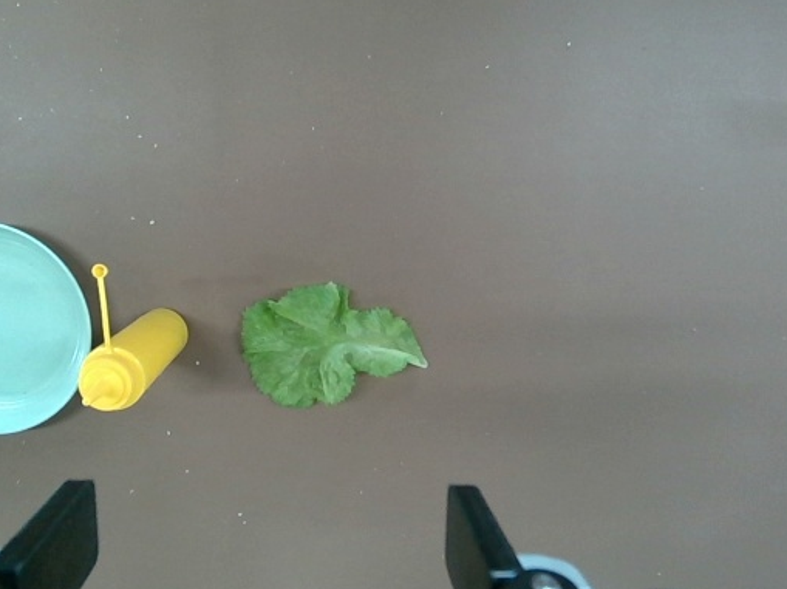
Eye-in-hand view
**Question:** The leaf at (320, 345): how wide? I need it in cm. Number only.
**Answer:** 14

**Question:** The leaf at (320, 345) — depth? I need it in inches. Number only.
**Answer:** 22

